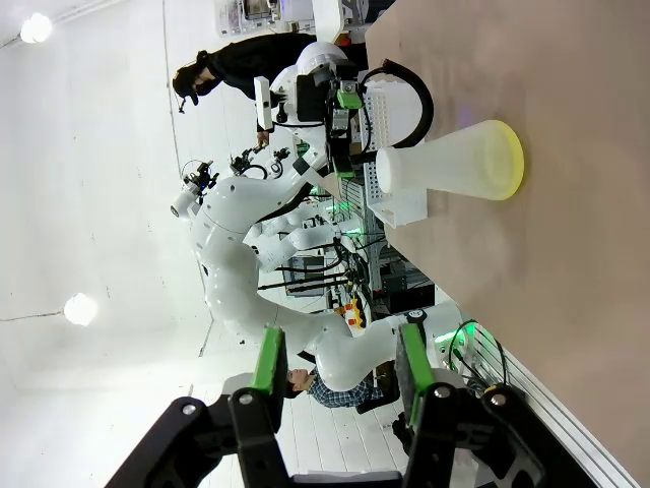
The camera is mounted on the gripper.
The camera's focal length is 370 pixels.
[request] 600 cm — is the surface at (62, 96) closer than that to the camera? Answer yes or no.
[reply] yes
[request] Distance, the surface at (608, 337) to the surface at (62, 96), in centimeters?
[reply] 527.0
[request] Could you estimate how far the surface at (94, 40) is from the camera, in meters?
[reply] 3.354
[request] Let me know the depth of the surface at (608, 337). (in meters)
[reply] 0.284
